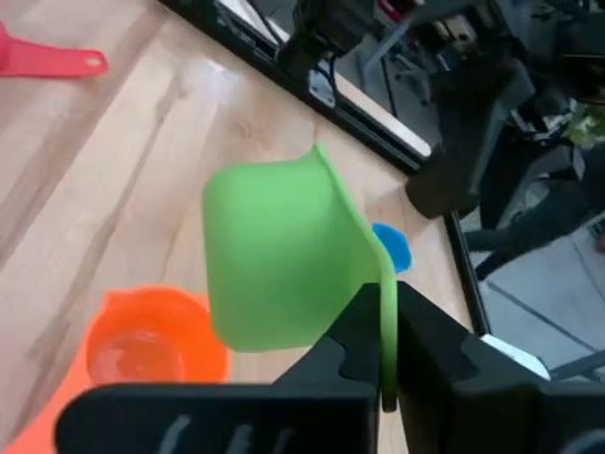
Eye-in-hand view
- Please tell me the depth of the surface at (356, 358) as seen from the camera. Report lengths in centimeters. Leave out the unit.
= 6.4
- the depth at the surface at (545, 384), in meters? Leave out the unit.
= 0.034
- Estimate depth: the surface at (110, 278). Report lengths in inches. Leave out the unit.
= 11.9
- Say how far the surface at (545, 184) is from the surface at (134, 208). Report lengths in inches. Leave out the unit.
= 13.2
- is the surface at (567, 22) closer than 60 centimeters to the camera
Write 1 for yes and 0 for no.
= 1
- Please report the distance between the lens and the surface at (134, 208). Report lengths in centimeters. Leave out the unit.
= 34.7
